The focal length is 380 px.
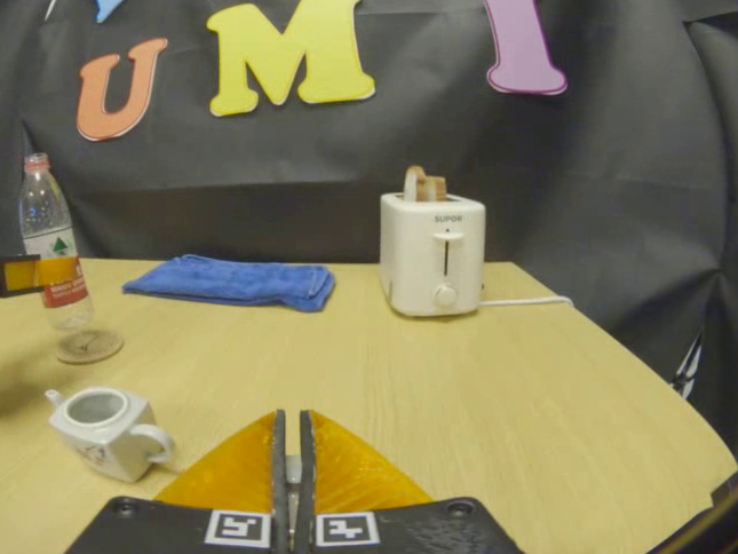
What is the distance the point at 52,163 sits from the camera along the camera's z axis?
2.304ft

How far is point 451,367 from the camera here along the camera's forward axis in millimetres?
356

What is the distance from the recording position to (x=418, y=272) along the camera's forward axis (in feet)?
1.496

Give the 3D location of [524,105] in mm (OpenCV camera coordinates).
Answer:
(288, -324, 531)

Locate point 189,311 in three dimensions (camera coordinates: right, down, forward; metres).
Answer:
(-0.259, 0.061, 0.483)

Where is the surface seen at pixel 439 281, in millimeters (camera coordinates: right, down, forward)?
(90, 6, 456)

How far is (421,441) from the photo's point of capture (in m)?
0.248

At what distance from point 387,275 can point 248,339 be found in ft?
0.775

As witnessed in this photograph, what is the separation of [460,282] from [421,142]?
0.313m

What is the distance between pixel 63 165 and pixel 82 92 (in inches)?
10.22

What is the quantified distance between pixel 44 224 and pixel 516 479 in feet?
1.539

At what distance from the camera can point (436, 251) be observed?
0.443 m

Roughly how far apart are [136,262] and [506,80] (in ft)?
2.937

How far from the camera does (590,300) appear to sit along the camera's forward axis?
2.043ft

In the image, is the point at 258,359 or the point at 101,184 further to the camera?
the point at 101,184

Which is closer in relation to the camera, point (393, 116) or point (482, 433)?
point (482, 433)

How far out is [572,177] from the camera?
1.861ft

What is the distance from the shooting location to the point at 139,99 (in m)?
0.665

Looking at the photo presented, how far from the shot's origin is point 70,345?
331mm

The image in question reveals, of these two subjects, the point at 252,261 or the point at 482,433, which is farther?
the point at 252,261

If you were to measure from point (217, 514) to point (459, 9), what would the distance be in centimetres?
77.3

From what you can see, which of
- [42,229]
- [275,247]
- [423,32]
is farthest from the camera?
[275,247]

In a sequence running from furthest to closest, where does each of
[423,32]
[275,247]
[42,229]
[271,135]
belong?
[275,247] → [271,135] → [423,32] → [42,229]
